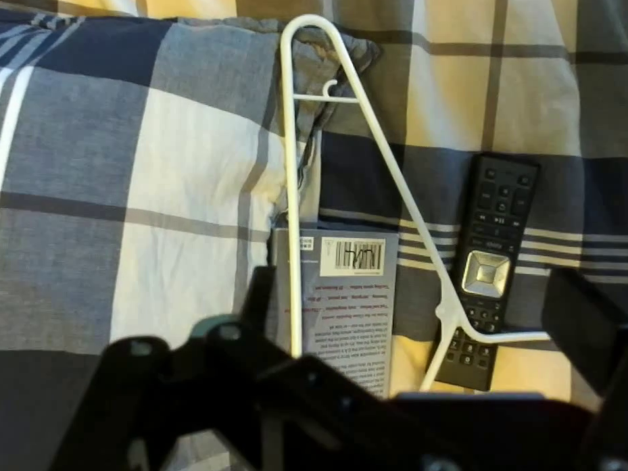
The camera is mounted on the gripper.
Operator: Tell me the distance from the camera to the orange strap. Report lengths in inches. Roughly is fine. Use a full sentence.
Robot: I can't see the orange strap here.
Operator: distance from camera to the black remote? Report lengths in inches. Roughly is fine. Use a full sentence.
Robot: Looking through the camera, the black remote is about 15 inches away.
